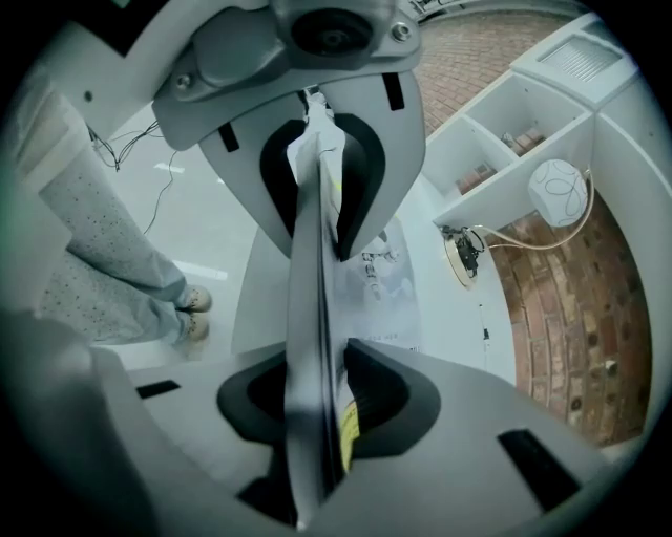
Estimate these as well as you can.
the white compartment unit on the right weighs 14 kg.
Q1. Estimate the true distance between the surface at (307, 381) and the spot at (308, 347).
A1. 1.5 cm

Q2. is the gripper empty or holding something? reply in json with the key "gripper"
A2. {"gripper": "holding something"}

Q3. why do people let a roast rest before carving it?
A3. resting helps the meat hold on to its juices when it's cut.

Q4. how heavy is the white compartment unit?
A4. it weighs 14 kg.

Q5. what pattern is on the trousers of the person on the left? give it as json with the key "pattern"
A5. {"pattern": "small dark specks"}

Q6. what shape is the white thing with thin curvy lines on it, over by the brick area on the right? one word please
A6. round

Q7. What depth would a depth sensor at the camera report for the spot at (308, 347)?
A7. 6.9 cm

